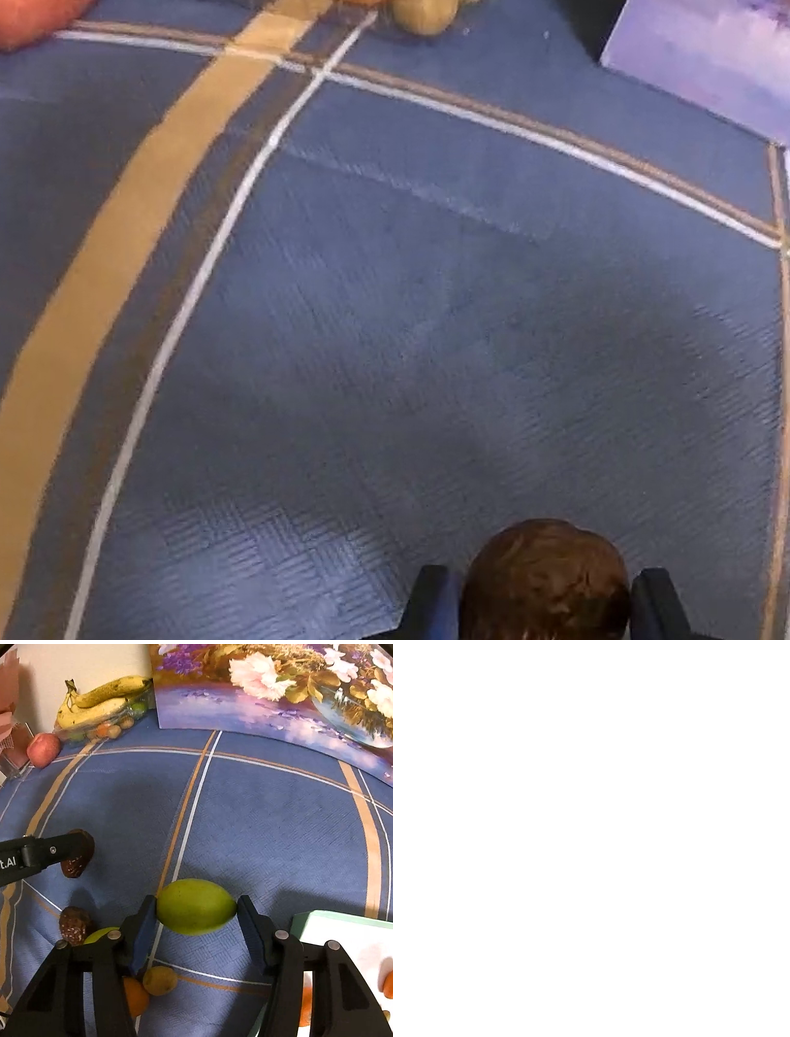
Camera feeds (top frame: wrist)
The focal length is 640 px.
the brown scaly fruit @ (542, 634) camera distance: 4 in
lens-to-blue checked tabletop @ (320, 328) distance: 7 in
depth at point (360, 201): 8 in
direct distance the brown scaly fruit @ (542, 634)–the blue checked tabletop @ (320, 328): 4 in
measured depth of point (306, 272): 7 in
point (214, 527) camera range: 6 in
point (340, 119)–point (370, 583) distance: 6 in
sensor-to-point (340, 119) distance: 9 in
